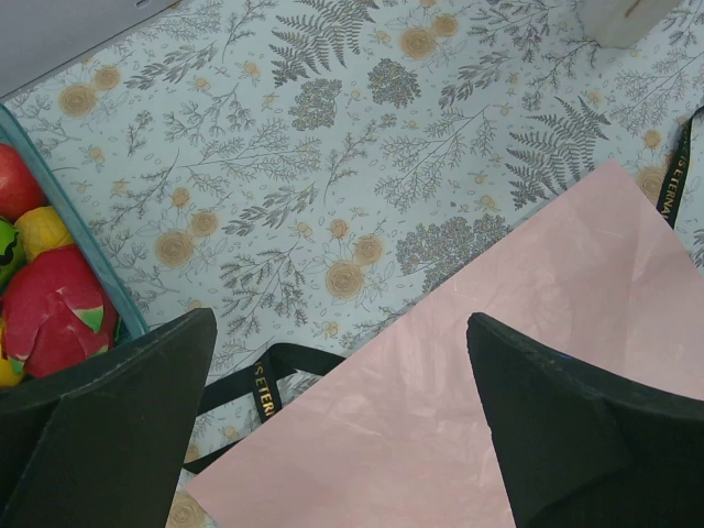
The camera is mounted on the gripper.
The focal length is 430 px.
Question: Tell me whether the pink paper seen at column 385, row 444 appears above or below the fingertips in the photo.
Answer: below

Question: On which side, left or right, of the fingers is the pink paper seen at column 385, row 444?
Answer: right

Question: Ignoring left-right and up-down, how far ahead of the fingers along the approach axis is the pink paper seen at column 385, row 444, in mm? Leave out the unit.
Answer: 57

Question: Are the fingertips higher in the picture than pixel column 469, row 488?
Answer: yes

